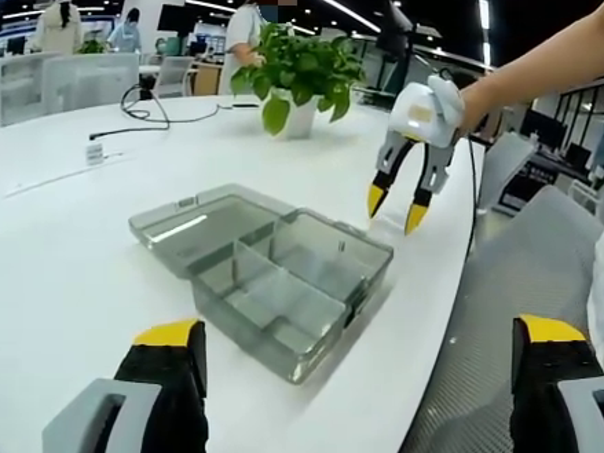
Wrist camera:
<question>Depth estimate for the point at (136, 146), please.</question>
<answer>0.541 metres</answer>
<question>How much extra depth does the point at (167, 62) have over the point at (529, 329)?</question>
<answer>2.249 metres</answer>
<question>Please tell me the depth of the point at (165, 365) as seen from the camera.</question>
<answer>0.075 metres</answer>
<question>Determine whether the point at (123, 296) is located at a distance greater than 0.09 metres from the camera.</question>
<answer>yes</answer>
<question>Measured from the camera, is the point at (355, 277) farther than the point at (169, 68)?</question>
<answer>no</answer>
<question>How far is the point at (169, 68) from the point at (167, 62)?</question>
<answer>0.078 metres</answer>
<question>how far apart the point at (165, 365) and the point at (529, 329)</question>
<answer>0.125 metres</answer>
